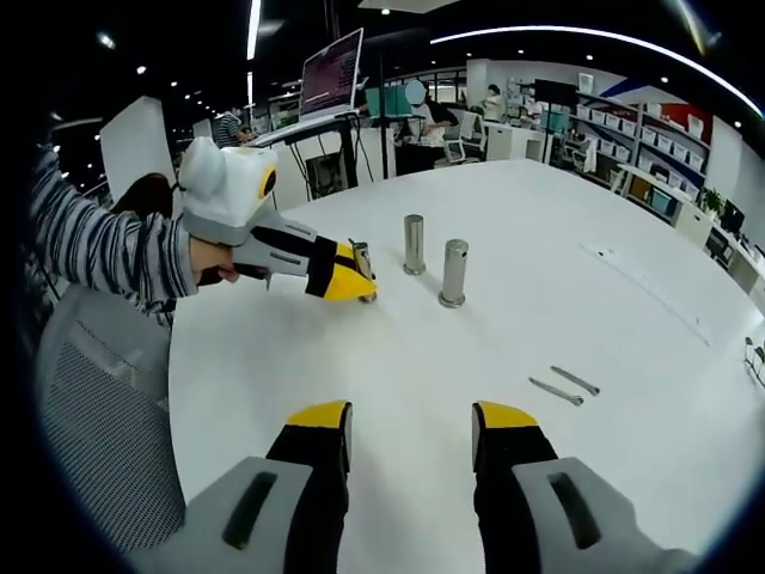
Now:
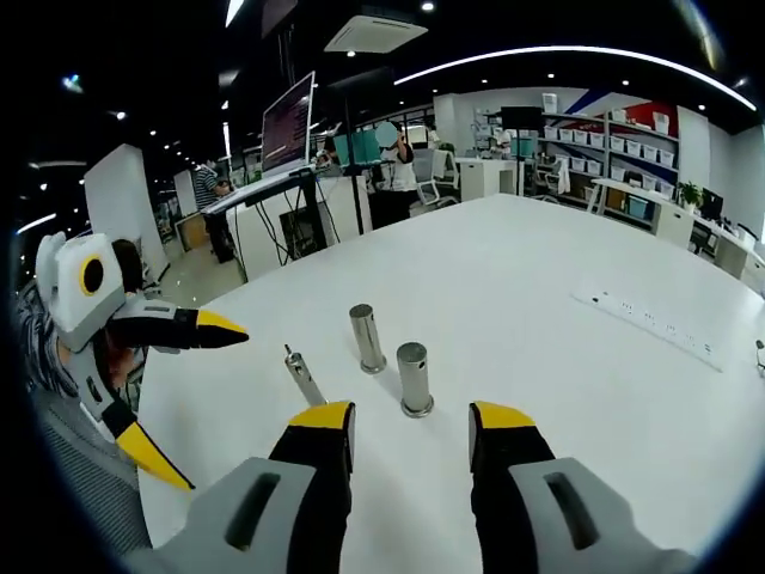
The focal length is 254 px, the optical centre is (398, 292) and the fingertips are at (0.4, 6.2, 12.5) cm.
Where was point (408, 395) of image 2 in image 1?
[446, 286]
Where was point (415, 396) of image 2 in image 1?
[452, 288]
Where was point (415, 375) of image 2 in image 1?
[457, 264]
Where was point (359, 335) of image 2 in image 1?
[408, 239]
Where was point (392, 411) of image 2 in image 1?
[429, 303]
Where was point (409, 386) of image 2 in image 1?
[449, 276]
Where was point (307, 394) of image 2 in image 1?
[366, 276]
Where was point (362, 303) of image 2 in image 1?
[414, 214]
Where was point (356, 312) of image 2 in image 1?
[410, 219]
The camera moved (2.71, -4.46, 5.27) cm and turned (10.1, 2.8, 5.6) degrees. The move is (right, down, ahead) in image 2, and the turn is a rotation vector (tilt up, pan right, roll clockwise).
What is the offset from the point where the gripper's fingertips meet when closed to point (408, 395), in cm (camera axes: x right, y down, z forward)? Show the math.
Match in image 1: (446, 286)
Lens distortion: too large to triangulate
Depth by eye ≈ 17.4 cm
Right of the camera ≈ 0.7 cm
Down from the camera ≈ 7.5 cm
Offset = (right, down, depth) − fingertips = (0.7, 7.5, 17.4) − (0.4, 6.2, 12.5) = (0.3, 1.3, 4.9) cm
Would closing now pinch that exact spot? no
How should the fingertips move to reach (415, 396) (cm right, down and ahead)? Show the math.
Match in image 1: (452, 288)
Lens distortion: too large to triangulate
Depth by eye ≈ 17.2 cm
Right of the camera ≈ 1.2 cm
Down from the camera ≈ 7.5 cm
Offset = (right, down, depth) − fingertips = (1.2, 7.5, 17.2) − (0.4, 6.2, 12.5) = (0.8, 1.3, 4.7) cm
Would closing now pinch that exact spot? no
